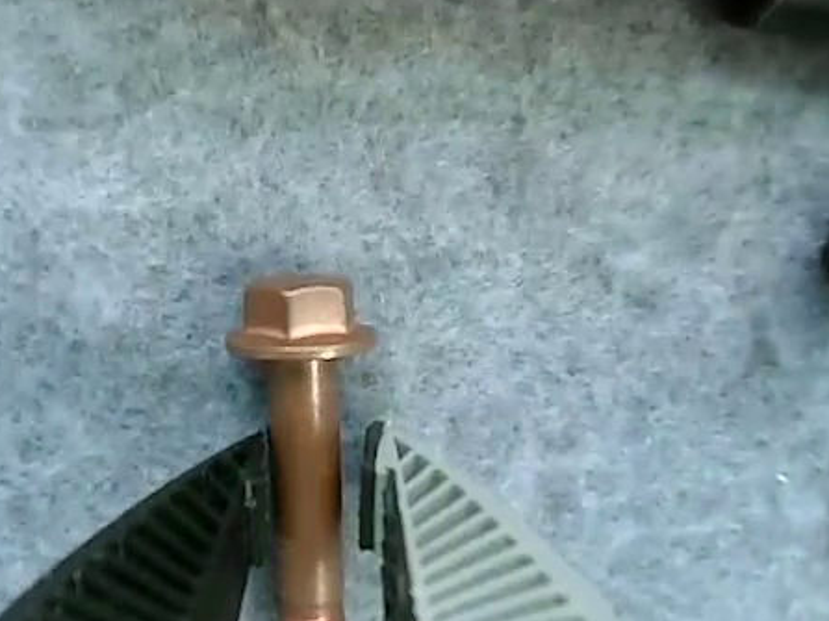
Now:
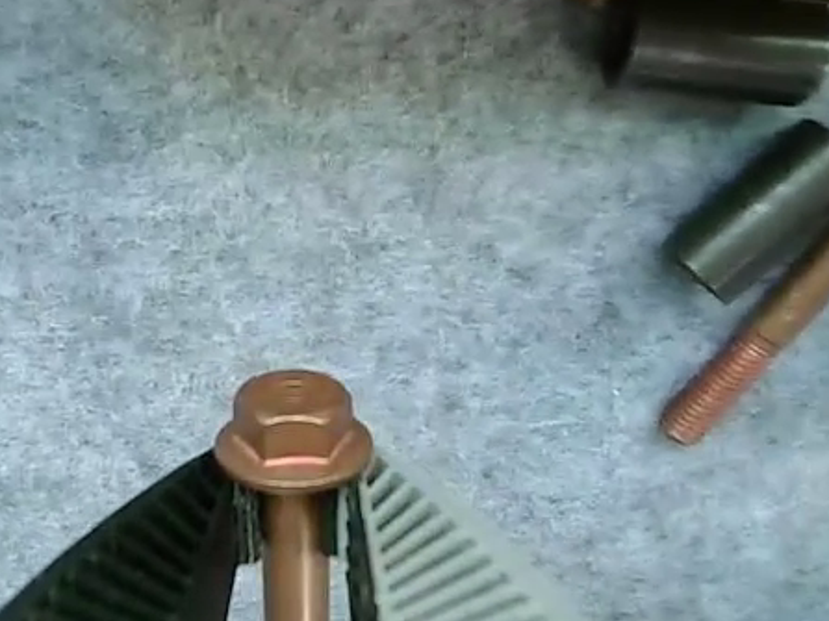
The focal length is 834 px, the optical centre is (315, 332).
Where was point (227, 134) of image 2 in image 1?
[237, 96]
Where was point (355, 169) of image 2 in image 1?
[413, 149]
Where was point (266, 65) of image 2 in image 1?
[294, 2]
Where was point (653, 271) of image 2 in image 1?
[810, 296]
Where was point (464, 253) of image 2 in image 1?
[565, 270]
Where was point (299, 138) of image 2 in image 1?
[337, 104]
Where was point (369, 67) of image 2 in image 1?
[432, 10]
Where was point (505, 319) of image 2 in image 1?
[625, 368]
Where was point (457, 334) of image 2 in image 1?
[560, 393]
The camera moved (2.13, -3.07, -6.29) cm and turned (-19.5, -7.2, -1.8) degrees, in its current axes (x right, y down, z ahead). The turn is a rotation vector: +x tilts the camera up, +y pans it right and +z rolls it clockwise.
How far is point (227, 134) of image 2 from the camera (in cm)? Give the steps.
Match in image 1: (237, 96)
Lens distortion: small
With the camera's turn undone = (237, 96) rotated by (19.5, 7.2, 1.8) degrees = (352, -258)
Parallax in y = -258 - 134 = -392 px
Pixels from centre = -258 - 332 = -590 px
Depth = (focal length * move down - pixels from centre * move ahead) / parallax = (834 * (-3.07) - (-590) * (-6.29)) / (-392) = (-2560.38 - 3711.1) / (-392) = -6271.48 / (-392) = 16.0 cm
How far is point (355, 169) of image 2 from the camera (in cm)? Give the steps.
Match in image 1: (413, 149)
Lens distortion: small
With the camera's turn undone = (413, 149) rotated by (19.5, 7.2, 1.8) degrees = (558, -191)
Parallax in y = -191 - 169 = -360 px
Pixels from centre = -191 - 332 = -523 px
Depth = (focal length * move down - pixels from centre * move ahead) / parallax = (834 * (-3.07) - (-523) * (-6.29)) / (-360) = (-2560.38 - 3289.67) / (-360) = -5850.05 / (-360) = 16.3 cm
